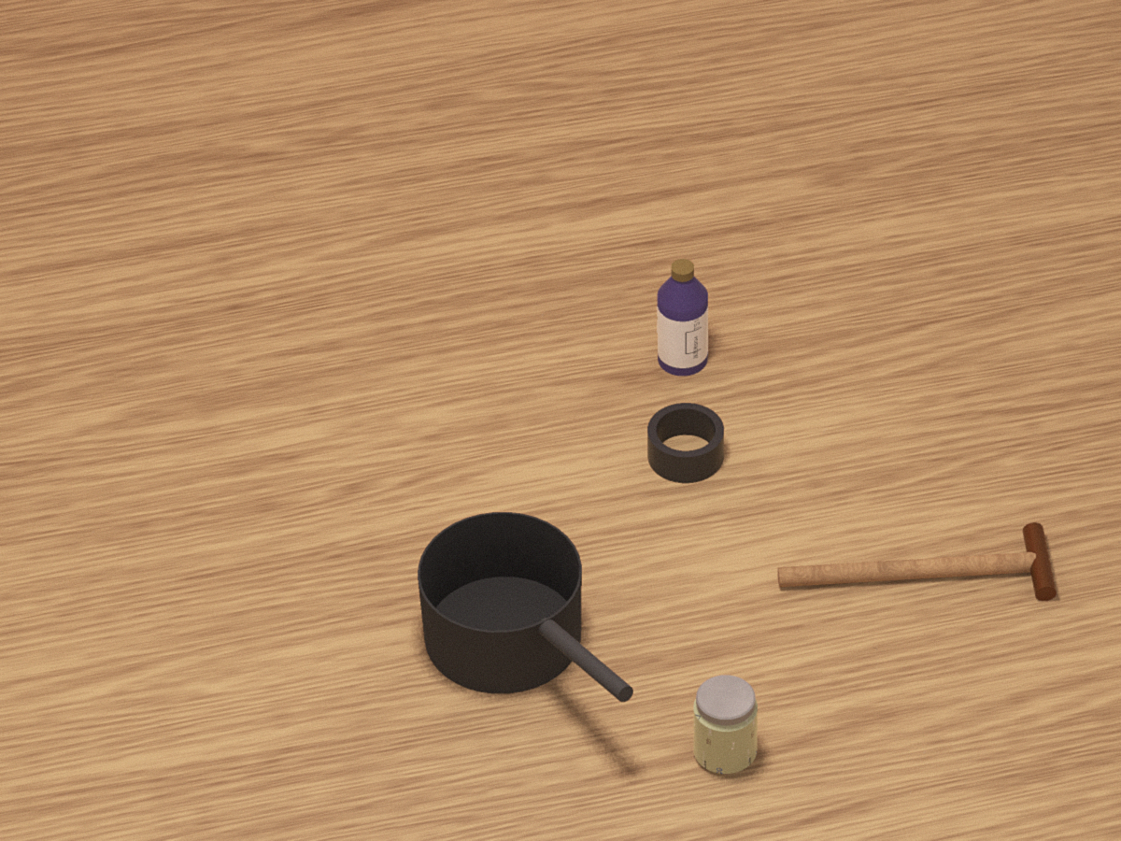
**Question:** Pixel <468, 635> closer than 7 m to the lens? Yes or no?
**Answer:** Yes

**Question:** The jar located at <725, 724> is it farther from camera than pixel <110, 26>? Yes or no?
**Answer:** No

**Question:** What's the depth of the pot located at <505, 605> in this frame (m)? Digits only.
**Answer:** 4.90

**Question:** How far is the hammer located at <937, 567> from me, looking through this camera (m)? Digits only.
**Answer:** 4.91

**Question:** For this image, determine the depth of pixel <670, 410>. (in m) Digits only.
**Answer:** 5.08

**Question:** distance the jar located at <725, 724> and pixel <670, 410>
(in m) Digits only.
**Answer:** 0.57

